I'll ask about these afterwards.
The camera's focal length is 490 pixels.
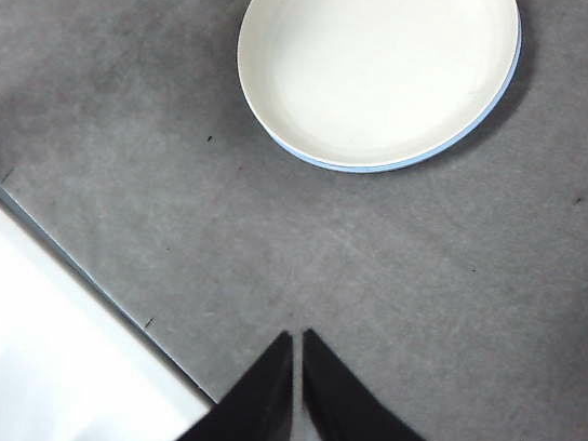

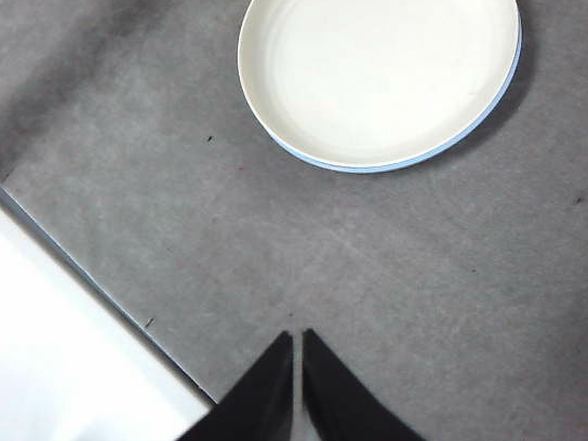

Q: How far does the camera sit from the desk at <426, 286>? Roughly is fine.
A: 13 in
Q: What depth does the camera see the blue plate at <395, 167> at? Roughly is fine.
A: 13 in
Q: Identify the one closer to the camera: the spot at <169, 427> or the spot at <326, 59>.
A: the spot at <169, 427>
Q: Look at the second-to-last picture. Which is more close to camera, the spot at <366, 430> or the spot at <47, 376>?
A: the spot at <366, 430>
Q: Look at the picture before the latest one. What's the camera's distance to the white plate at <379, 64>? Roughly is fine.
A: 15 in
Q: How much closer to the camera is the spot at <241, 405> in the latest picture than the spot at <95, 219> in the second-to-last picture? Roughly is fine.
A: 13 in
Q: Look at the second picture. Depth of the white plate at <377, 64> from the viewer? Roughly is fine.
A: 15 in
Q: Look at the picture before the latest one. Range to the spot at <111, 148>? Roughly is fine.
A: 17 in
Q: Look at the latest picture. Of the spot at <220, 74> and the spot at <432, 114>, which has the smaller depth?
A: the spot at <432, 114>
